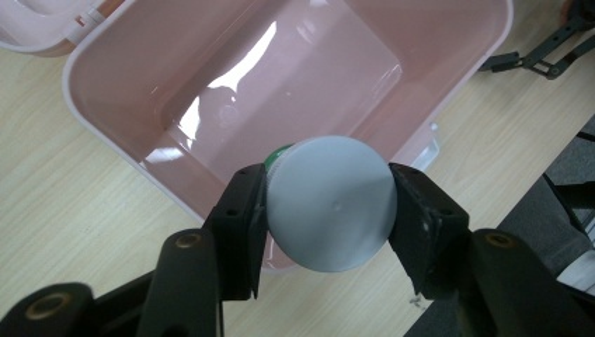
The surface at (199, 54) and the surface at (296, 73) sit about 8.8 centimeters from each other.
The distance separating the surface at (16, 94) and the surface at (212, 179) is roughly 17.6 centimeters.
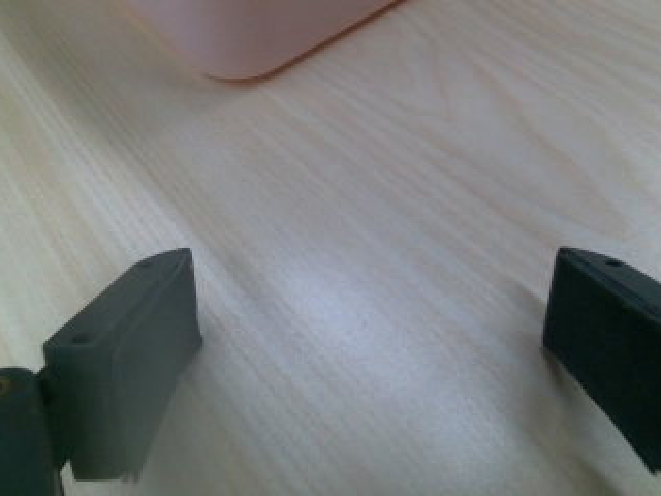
The pink box at (250, 32) and the surface at (571, 325) sit about 11.3 centimeters from each other.
The distance separating the surface at (277, 259) and the surface at (302, 271) is roughly 0.7 centimeters.
